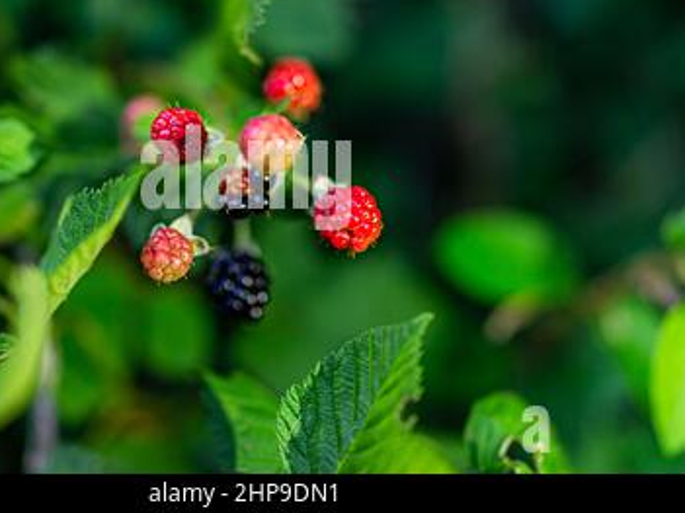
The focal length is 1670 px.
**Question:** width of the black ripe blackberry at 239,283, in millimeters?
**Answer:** Approximately 13 mm

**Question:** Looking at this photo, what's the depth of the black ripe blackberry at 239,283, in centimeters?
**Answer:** Approximately 35.6 cm

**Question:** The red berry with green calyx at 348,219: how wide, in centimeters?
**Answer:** Approximately 1.5 cm

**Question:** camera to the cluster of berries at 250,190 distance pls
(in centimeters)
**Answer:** Approximately 34.7 cm

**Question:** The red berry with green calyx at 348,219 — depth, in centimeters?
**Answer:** Approximately 34.2 cm

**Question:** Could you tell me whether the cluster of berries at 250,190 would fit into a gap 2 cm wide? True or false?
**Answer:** False

